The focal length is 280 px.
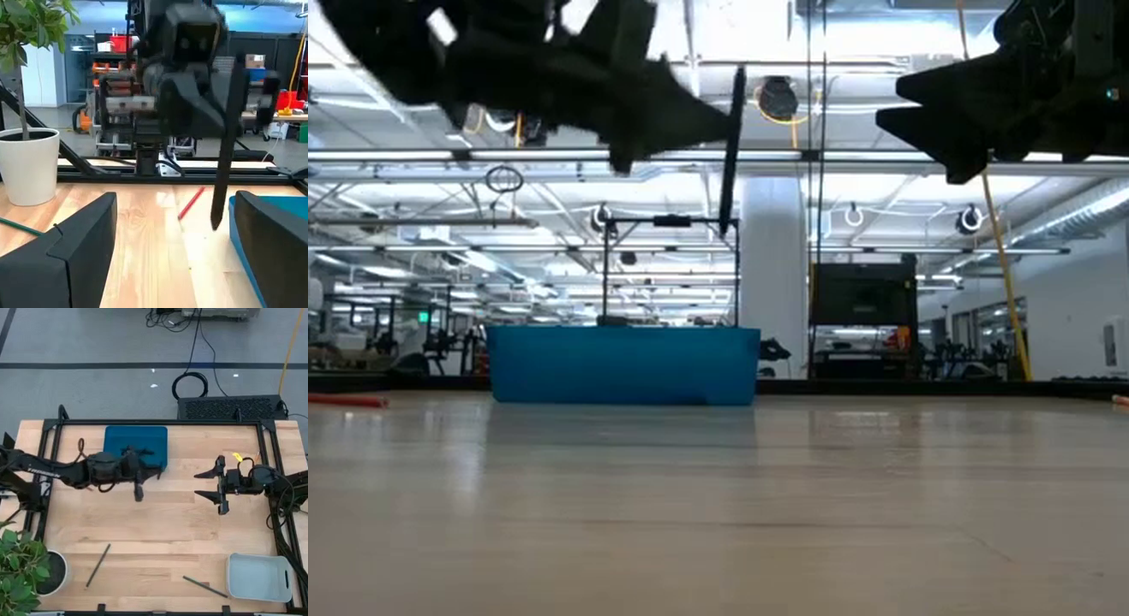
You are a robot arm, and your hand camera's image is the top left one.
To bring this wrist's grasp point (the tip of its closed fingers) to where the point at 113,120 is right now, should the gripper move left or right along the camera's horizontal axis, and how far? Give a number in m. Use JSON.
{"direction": "left", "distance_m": 0.051}

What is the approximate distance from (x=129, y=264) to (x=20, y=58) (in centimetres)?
39.7

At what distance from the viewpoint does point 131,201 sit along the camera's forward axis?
58.5 centimetres

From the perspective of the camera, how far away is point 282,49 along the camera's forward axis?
4.364 metres

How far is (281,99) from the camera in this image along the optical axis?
2.515 meters

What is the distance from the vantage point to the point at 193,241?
0.452 metres

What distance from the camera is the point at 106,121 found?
0.956ft

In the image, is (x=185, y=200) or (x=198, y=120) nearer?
(x=198, y=120)

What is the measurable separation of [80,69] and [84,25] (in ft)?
2.555

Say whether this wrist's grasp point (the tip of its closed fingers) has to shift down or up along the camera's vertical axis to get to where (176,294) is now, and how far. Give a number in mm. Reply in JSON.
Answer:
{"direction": "down", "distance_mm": 156}

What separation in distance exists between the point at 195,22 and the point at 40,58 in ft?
18.419

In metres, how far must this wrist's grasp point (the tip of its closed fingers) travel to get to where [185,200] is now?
0.497

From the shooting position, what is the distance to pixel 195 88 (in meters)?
0.246

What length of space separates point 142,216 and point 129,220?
26 mm

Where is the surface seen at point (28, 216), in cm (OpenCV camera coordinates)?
(-23.6, 11.8, 51.1)

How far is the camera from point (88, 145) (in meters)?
3.512

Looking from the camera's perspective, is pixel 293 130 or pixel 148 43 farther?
pixel 293 130

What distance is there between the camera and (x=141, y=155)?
26.37 inches

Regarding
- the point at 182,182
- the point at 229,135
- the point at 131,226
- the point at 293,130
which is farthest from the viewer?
the point at 293,130

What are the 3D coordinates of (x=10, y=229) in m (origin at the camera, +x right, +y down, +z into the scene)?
(-0.247, 0.130, 0.467)

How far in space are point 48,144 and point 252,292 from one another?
0.421 meters

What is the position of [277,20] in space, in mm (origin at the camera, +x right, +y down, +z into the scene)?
(2113, -2278, 4751)

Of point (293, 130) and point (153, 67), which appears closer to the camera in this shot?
point (153, 67)

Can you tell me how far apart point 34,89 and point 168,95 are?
5627 millimetres

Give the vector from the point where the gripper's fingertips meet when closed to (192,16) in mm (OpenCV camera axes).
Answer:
(28, -146, 146)

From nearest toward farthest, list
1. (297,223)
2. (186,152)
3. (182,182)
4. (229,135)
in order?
(297,223) → (229,135) → (182,182) → (186,152)

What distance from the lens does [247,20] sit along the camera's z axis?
4.754 metres
